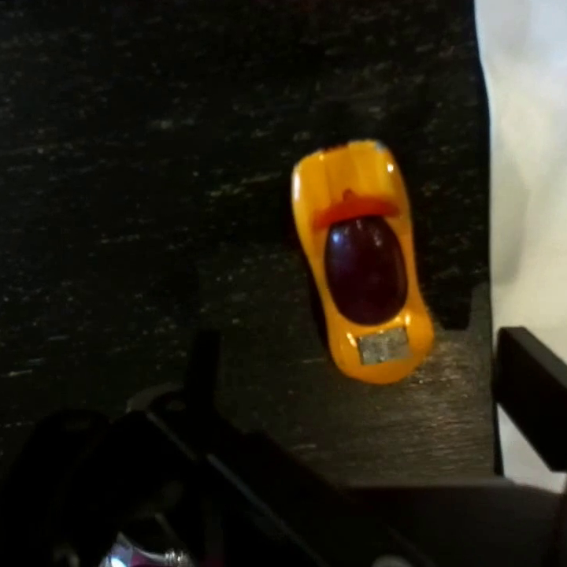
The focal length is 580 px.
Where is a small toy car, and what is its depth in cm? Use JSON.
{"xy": [365, 270], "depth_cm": 15.6}
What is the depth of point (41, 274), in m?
0.179
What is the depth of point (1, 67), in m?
0.162
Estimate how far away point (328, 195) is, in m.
0.153
